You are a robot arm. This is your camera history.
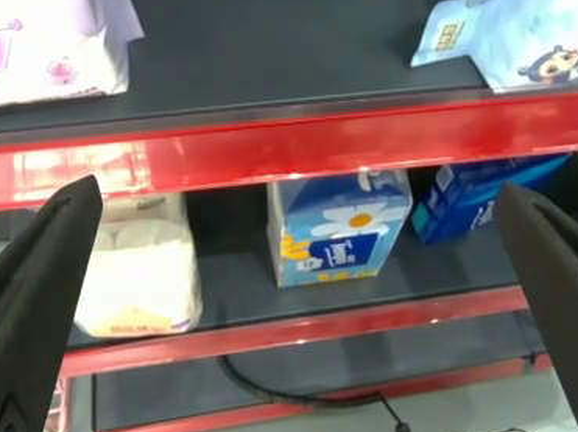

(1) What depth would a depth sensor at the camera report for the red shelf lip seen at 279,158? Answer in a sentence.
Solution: It's 0.303 metres away.
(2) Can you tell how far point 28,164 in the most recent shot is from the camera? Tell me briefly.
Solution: 0.279 metres, roughly.
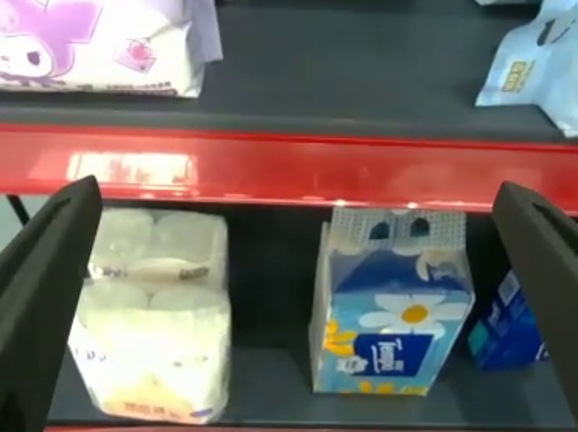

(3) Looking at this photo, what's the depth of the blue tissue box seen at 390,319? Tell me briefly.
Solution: Approximately 0.515 metres.
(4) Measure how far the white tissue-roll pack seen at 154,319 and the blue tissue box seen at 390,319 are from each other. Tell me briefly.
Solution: About 0.235 metres apart.
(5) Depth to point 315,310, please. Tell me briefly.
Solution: About 0.597 metres.
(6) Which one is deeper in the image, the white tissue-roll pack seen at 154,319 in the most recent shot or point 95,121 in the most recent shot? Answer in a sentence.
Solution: That would be the white tissue-roll pack seen at 154,319 in the most recent shot.
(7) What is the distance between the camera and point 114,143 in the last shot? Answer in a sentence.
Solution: The camera is 0.284 metres from point 114,143 in the last shot.
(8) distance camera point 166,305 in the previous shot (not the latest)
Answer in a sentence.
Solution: Its depth is about 0.581 metres.
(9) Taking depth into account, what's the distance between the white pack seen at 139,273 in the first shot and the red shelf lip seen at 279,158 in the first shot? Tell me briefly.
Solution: Around 0.296 metres.
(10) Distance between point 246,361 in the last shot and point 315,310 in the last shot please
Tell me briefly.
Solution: About 0.124 metres.
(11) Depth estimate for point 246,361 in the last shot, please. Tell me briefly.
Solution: 0.647 metres, roughly.
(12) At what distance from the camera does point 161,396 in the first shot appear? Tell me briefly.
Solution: Around 1.000 metres.
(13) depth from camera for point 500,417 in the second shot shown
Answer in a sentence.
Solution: That's 0.623 metres.
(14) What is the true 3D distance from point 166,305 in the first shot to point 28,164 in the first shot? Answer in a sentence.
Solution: It comes to 0.330 metres.
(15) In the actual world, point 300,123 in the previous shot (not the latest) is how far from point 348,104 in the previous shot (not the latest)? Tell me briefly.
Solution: Roughly 0.031 metres in a straight line.
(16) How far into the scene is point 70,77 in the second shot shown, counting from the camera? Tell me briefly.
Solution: Looks like 0.271 metres.
